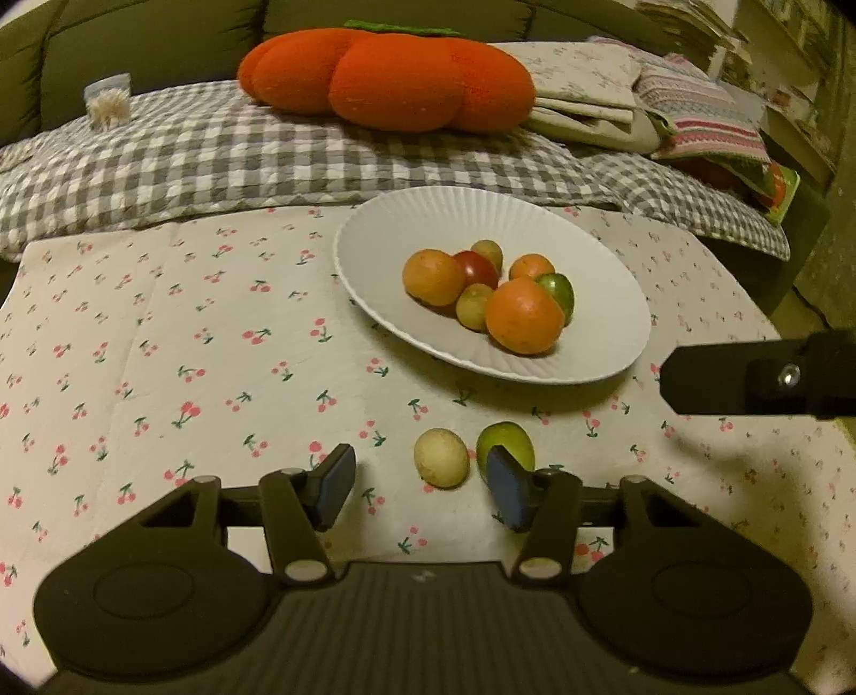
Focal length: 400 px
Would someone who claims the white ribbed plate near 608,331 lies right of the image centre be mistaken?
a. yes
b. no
b
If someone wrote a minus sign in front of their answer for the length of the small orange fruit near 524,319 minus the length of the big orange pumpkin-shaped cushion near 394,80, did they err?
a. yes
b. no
b
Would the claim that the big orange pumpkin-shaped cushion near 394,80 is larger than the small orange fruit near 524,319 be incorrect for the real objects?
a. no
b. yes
a
